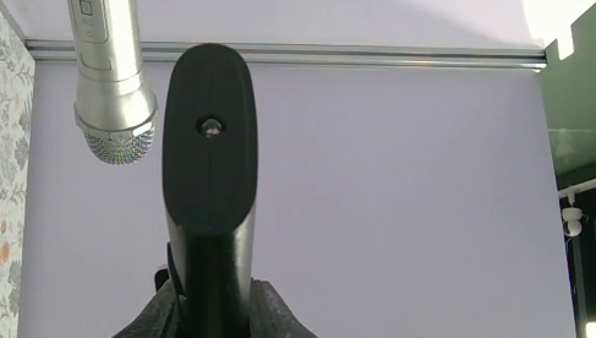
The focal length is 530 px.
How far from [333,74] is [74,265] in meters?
0.583

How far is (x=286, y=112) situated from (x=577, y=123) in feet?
6.060

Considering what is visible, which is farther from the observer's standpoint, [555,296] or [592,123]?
[592,123]

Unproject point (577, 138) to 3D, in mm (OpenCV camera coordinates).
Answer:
(1202, -122, 2481)

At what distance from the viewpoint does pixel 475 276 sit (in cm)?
95.3

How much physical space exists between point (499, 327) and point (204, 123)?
0.964 metres

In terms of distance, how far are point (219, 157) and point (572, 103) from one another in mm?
2455

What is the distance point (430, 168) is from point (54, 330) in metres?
0.717

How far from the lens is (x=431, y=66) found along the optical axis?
1053 mm

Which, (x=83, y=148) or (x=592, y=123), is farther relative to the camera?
(x=592, y=123)

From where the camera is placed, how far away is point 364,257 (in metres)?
0.932

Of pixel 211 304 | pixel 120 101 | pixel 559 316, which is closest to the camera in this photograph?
pixel 211 304

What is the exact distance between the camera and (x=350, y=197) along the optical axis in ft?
3.145

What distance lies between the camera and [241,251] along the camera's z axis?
8.5 centimetres

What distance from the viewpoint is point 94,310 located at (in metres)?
0.831

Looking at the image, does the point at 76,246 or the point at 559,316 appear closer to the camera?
the point at 76,246

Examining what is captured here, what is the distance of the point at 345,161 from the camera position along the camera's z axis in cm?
97.6

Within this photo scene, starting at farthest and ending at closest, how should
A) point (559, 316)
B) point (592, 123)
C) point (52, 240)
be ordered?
1. point (592, 123)
2. point (559, 316)
3. point (52, 240)

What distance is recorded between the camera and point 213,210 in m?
0.080

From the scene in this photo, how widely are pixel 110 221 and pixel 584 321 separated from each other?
2494 mm

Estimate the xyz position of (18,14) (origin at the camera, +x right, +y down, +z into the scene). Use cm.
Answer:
(-45.2, -25.2, 82.4)

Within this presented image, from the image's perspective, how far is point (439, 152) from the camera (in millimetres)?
1009

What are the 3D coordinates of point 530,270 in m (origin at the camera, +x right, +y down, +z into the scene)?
(0.406, 0.180, 0.971)
